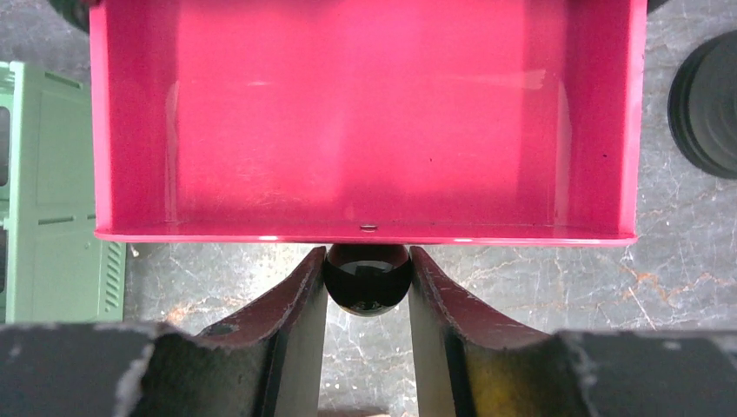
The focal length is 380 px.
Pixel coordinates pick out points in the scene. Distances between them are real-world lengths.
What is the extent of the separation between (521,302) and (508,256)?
38 millimetres

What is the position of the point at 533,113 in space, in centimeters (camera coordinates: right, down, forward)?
(6.4, -3.9, 15.1)

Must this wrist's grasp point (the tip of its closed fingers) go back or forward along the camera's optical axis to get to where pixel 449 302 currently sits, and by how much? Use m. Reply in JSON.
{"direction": "back", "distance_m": 0.060}

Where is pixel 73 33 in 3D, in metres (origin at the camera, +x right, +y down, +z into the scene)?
(-0.219, -0.129, 0.271)

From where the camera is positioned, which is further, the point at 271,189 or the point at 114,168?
the point at 271,189

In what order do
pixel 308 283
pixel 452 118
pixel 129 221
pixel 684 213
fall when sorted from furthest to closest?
pixel 684 213, pixel 452 118, pixel 129 221, pixel 308 283

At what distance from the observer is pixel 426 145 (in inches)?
6.12

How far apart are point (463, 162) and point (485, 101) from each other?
0.026 metres

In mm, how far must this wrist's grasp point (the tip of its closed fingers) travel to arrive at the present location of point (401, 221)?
23

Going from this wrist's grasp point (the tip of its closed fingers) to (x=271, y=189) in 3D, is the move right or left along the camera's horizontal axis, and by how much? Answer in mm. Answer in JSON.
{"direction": "left", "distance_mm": 42}

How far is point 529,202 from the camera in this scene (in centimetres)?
15.8

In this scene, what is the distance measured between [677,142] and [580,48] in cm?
20.8

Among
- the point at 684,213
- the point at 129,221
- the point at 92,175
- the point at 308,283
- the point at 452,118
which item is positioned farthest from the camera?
the point at 684,213

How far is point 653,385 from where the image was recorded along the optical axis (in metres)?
0.031

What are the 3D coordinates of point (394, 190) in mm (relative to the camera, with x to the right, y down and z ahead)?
(8, -8, 159)

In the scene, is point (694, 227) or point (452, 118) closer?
point (452, 118)

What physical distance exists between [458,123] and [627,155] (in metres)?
0.060

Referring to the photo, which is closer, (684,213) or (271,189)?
(271,189)

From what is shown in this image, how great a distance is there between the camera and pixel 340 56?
14.7 centimetres

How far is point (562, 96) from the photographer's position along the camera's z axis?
149 millimetres

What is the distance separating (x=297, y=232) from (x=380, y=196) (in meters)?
0.040

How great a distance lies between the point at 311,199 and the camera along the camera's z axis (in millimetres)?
161

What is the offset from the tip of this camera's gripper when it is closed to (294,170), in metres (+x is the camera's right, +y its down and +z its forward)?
(-0.032, -0.035, 0.009)

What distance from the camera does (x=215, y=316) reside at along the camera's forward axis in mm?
286

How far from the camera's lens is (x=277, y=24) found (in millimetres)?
144

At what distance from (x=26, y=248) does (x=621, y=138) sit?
11.06 inches

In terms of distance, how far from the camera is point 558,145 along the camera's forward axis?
152 millimetres
